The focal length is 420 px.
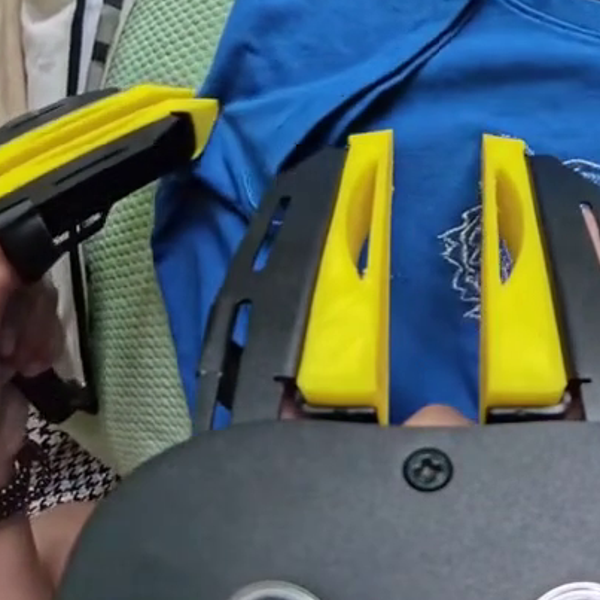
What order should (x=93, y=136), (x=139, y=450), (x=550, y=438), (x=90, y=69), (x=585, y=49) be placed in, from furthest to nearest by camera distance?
(x=139, y=450) → (x=90, y=69) → (x=93, y=136) → (x=585, y=49) → (x=550, y=438)

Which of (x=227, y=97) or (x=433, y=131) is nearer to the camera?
(x=433, y=131)

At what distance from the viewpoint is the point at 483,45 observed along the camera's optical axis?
0.500 feet

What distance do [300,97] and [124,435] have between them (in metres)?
0.264

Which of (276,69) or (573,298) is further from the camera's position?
(276,69)

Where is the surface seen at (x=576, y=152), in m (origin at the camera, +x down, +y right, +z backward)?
(-0.058, 0.118, -0.142)

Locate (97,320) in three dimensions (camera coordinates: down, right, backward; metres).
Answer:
(0.023, -0.146, -0.299)

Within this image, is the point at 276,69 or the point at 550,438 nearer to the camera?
the point at 550,438

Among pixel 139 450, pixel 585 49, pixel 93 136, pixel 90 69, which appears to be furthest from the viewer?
pixel 139 450

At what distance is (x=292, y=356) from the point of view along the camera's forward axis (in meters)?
0.075

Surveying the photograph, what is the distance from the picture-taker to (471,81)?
158 mm

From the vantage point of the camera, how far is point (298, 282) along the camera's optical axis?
83 millimetres

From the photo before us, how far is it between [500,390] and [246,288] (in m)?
0.051

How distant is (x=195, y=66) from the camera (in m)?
0.227

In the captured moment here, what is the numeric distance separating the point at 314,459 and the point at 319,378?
1.7cm

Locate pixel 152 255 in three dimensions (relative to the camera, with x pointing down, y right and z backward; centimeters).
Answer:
(-2.1, -8.7, -24.7)

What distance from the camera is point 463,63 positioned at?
0.158 meters

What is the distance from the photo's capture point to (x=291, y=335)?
3.05 inches

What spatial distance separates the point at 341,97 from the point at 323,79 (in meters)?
0.016

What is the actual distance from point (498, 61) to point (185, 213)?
0.597 ft

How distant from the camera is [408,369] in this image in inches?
7.59

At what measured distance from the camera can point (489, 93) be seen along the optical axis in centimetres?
15.6

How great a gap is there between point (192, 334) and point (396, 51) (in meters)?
0.183
